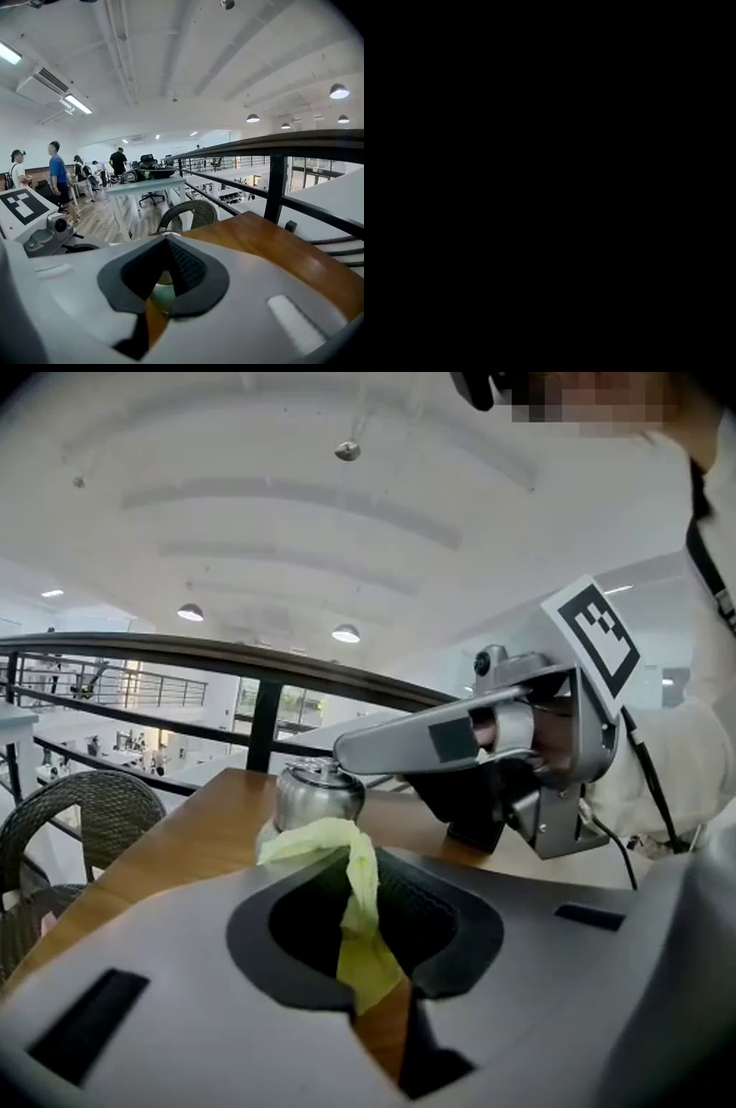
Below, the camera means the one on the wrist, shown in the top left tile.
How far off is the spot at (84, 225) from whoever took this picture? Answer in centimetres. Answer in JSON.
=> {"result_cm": 172.0}
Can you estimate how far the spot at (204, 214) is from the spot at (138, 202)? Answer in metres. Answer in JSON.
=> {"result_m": 2.151}
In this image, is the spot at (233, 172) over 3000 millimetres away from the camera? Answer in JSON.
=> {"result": true}
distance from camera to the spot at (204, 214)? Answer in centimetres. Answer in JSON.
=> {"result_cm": 69.1}
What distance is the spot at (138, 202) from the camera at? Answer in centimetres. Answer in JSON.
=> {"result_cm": 244.7}
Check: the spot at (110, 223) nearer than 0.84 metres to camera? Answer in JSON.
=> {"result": false}
